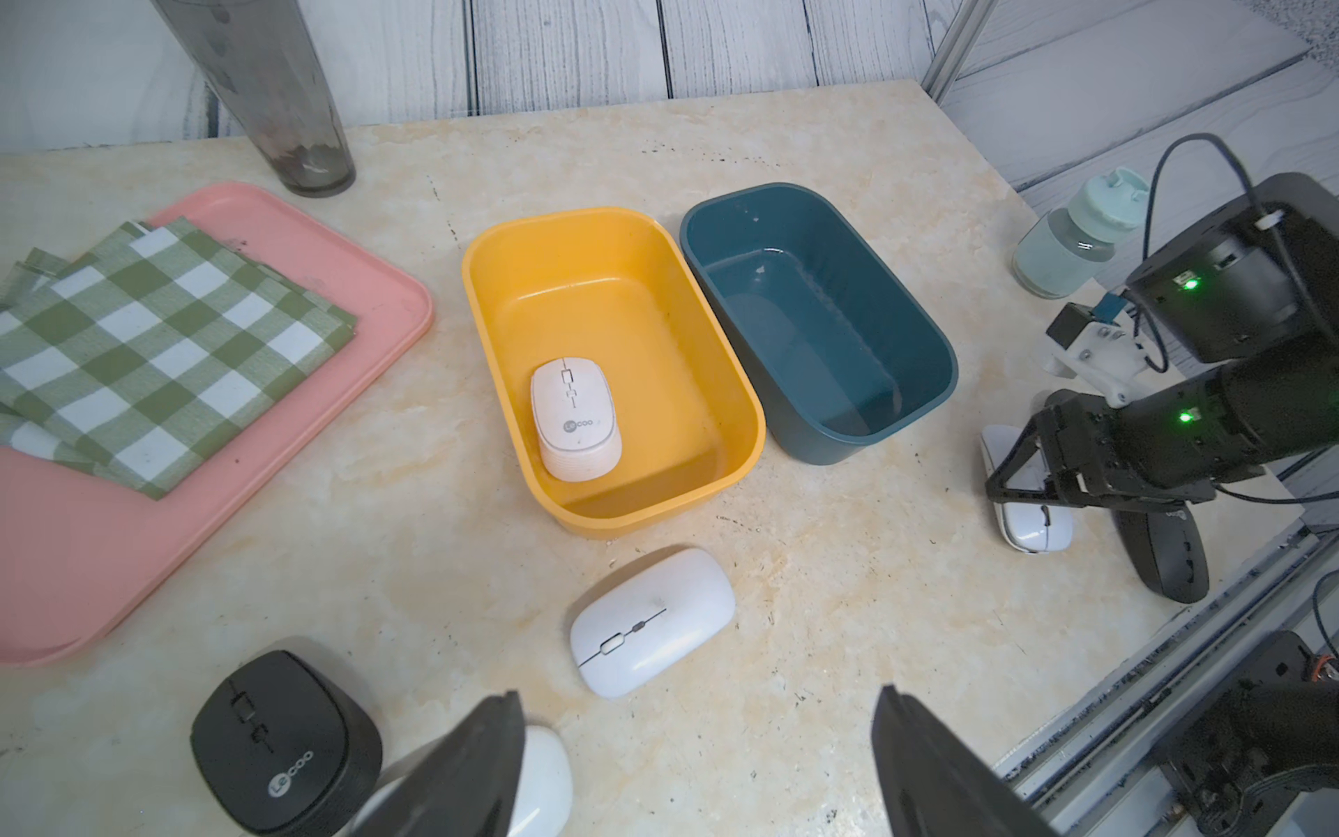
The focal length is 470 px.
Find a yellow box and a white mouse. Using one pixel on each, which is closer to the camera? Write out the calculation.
Yellow box: pixel (579, 283), depth ≈ 41.2 cm
White mouse: pixel (639, 629), depth ≈ 28.5 cm
Comparison: 28.5 < 41.2
Answer: white mouse
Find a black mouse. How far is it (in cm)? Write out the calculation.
Pixel: (1160, 536)
Opposite edges: (1133, 562), (1202, 543)
Span in pixels = sqrt((1202 - 1133)^2 + (562 - 543)^2) = 72 px
Physical span ≈ 6.0 cm
Distance from the camera = focal length * physical span / span in pixels = 470 * 6.0 / 72 = 39.2 cm
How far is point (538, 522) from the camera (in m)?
0.323
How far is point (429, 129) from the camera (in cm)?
46.4
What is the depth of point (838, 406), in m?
0.409
